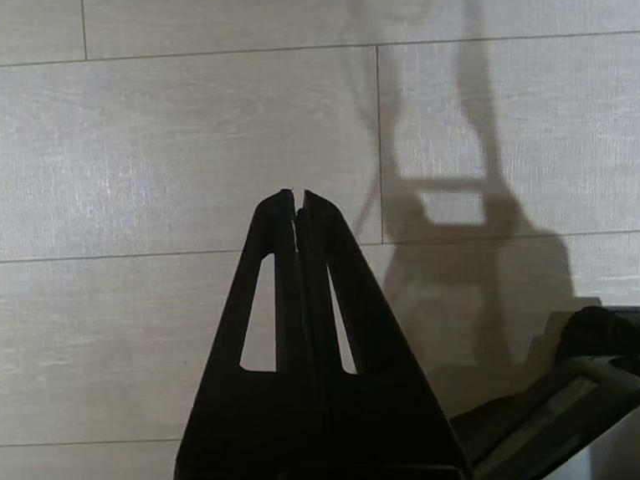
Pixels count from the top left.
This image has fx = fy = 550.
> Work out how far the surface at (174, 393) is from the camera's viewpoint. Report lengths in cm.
55 centimetres
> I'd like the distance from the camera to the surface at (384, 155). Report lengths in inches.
22 inches
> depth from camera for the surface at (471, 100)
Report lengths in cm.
56 centimetres
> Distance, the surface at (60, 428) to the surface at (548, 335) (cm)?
51 centimetres
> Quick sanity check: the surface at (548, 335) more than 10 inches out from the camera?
yes
